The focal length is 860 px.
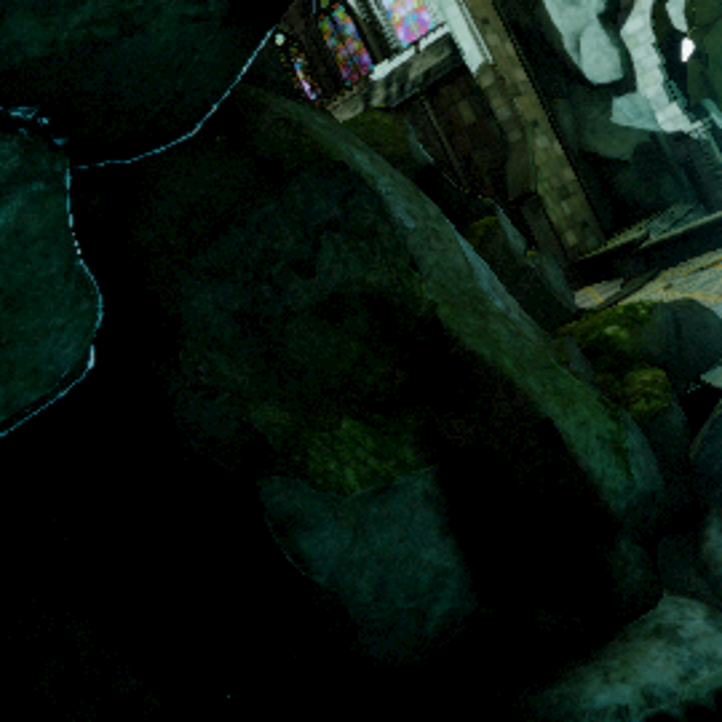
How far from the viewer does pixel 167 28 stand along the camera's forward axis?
5.78 metres

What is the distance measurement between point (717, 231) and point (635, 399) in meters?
11.6

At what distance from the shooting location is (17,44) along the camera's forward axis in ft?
16.9

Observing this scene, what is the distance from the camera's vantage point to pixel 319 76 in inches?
1286

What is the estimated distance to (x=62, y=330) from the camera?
5808 millimetres

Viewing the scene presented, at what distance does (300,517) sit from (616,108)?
74.2 feet

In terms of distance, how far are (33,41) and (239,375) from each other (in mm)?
2878

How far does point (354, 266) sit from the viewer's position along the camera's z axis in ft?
26.1

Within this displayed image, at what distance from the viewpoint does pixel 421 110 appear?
83.9 feet

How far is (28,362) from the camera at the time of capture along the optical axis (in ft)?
18.3

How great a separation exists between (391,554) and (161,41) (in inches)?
156

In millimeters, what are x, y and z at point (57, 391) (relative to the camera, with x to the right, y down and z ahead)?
(-2055, 163, 6285)

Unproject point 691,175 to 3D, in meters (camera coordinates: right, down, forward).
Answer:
(10.62, -5.97, 25.89)

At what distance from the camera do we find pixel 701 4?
35.3 metres

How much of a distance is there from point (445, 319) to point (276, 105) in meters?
2.88

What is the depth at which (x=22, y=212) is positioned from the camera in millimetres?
5564

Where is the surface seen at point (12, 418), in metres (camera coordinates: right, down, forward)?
(-2.17, 0.31, 5.81)
